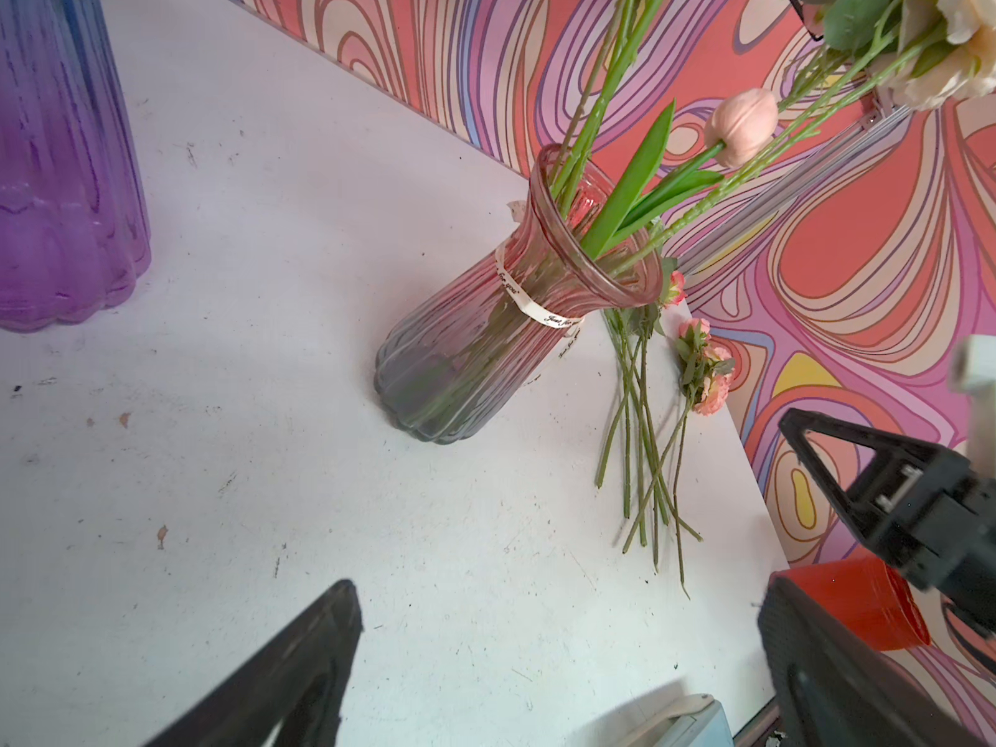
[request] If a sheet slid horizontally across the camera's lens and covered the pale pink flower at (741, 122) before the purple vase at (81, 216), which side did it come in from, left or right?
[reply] right
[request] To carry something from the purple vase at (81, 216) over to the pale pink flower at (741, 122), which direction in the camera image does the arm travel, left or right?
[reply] right
